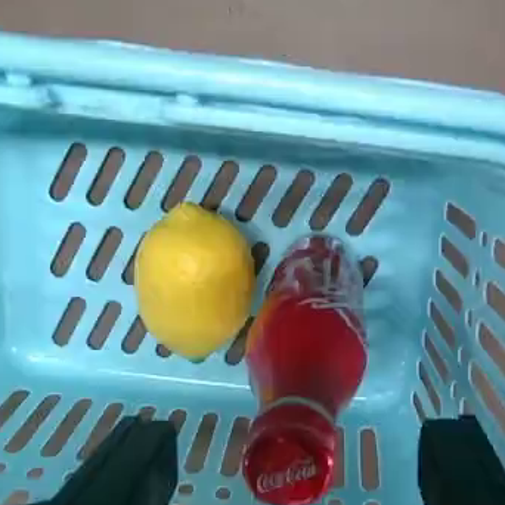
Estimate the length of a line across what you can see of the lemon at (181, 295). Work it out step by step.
True span: about 7.4 cm
Endpoints: (151, 335), (236, 226)
Span in pixels = sqrt((236 - 151)^2 + (335 - 226)^2) = 138 px
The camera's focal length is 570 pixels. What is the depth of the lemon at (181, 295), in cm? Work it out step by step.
Distance = focal length * true span / span in pixels = 570 * 7.4 / 138 = 30.6 cm
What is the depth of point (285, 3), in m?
0.307
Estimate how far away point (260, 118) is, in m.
0.149
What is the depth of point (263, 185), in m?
0.333
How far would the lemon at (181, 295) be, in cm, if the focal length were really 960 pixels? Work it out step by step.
Distance = focal length * true span / span in pixels = 960 * 7.4 / 138 = 51.5 cm
